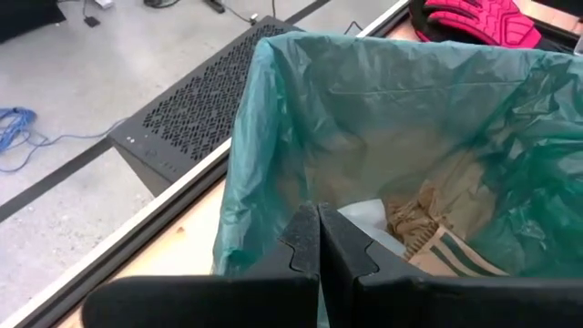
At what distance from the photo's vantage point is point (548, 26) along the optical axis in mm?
561

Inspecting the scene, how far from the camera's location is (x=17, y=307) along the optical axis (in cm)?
96.1

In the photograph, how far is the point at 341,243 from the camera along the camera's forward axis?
7.3cm

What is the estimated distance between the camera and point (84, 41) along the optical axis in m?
1.718

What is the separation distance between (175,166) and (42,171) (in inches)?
40.74

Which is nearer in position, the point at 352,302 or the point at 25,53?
the point at 352,302

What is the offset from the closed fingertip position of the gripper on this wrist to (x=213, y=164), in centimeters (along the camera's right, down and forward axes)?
(-11.1, -2.2, 26.2)

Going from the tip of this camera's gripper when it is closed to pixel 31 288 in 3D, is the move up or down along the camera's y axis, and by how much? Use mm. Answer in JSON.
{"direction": "down", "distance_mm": 394}

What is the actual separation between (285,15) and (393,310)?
210.8 centimetres

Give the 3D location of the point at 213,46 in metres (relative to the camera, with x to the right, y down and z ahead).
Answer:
(-0.473, -0.708, 1.729)

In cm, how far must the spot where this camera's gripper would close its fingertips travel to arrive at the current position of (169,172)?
56.2

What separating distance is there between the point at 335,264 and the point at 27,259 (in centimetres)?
140.3

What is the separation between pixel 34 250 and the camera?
1.063m

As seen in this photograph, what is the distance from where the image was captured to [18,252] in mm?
1058

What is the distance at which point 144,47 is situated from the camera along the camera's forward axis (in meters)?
1.703

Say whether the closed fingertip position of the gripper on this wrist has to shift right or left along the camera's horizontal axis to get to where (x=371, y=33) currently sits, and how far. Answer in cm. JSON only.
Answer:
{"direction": "right", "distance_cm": 13.0}

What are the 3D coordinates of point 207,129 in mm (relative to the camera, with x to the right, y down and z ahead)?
(-197, -85, 669)

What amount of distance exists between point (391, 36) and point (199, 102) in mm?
452

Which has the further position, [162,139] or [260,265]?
[162,139]

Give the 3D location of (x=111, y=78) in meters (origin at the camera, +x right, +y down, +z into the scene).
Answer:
(-0.974, -0.472, 1.561)

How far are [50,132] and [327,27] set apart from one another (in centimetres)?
160.5

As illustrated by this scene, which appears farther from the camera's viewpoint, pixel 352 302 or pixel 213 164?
pixel 213 164

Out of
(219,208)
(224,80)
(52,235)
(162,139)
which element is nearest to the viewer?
(219,208)

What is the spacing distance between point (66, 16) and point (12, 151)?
105.0 centimetres

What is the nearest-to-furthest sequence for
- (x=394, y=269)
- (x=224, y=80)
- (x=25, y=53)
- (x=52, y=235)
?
(x=394, y=269)
(x=224, y=80)
(x=52, y=235)
(x=25, y=53)

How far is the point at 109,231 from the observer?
1.104 meters

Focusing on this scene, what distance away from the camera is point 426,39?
530 mm
